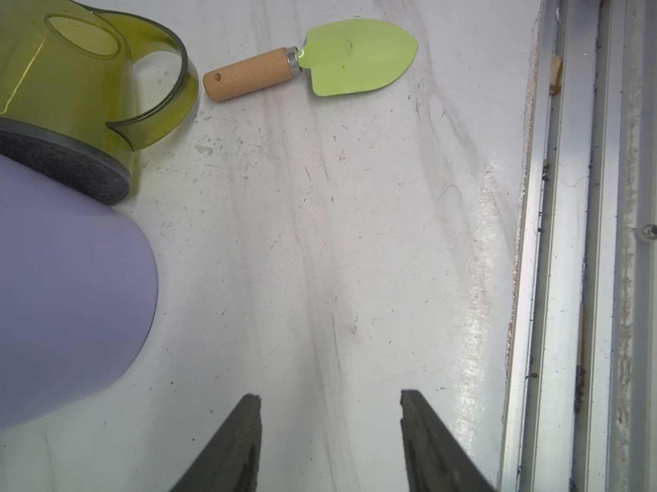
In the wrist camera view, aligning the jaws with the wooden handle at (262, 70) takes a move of 4.8 centimetres to the left and 10.8 centimetres up.
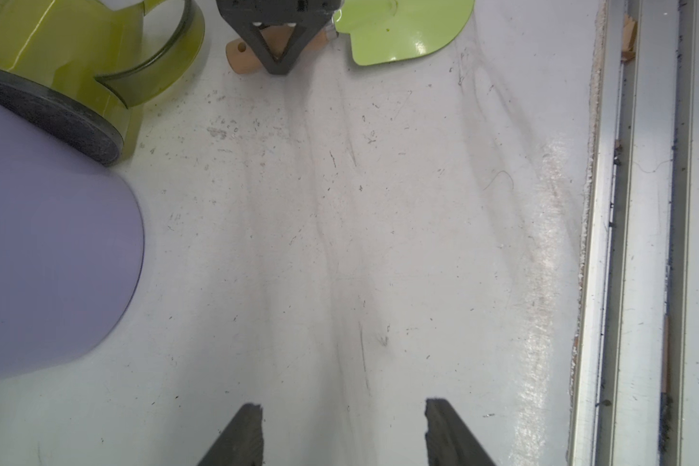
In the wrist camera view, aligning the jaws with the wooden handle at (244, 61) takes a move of 6.5 centimetres to the left and 8.6 centimetres up.
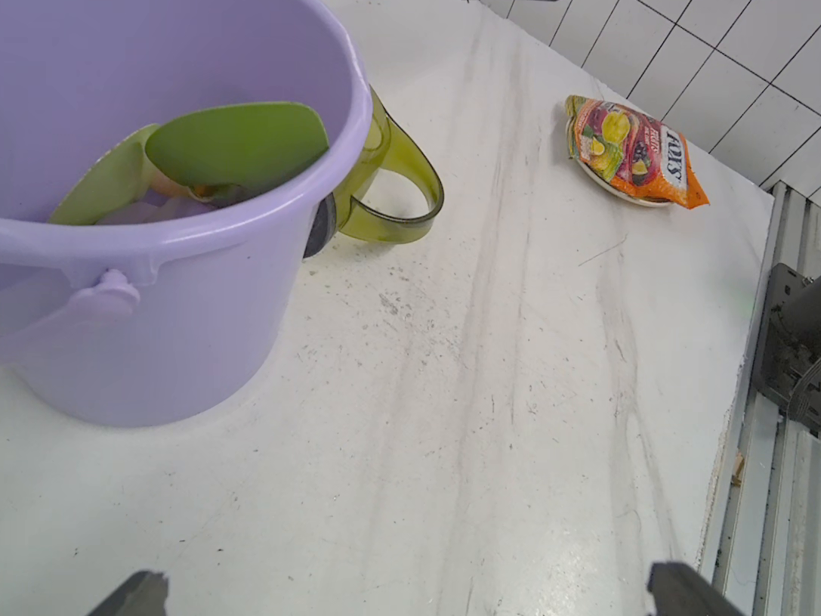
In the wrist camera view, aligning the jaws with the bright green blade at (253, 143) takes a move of 5.6 centimetres to the left and 4.7 centimetres up.
